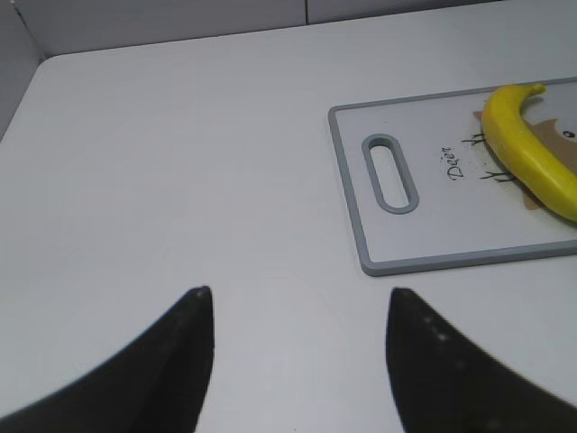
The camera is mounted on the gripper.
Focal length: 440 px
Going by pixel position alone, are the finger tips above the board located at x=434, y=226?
No.
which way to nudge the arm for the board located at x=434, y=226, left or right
Right.
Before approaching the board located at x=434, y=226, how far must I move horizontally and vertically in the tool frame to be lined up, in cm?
Right: 12.7 cm and down: 8.9 cm.
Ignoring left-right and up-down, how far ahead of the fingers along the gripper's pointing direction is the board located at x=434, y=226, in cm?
27.1 cm.
